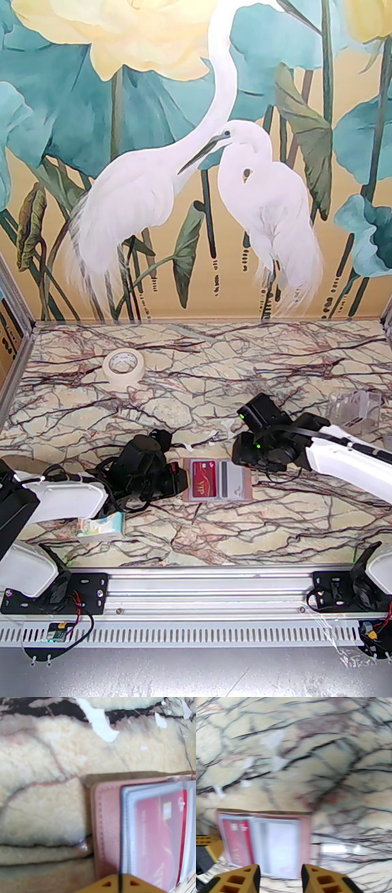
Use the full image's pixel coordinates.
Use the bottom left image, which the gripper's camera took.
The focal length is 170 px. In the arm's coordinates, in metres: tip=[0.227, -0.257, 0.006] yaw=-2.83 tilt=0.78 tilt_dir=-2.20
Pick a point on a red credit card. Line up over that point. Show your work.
Red credit card: at (159, 839)
Where the gripper would land: (108, 874)
Offset right in the image ≈ 0.032 m
Offset up in the image ≈ 0.018 m
Image right, in the arm's axes = (cos(yaw), sin(yaw)) = (cos(-2.83), sin(-2.83)) = (-0.952, -0.307)
Image up, in the arm's axes = (-sin(yaw), cos(yaw)) = (0.307, -0.952)
Move = offset right × image right + offset up × image up = 0.032 × (-0.952, -0.307) + 0.018 × (0.307, -0.952) = (-0.025, -0.027) m
New position = tip + move = (0.227, -0.257) + (-0.025, -0.027) = (0.202, -0.284) m
Distance to move = √((-0.025)² + (-0.027)²) = 0.037 m
Lined up before moving (within 0.02 m)? 0.037 ≥ 0.02, so no
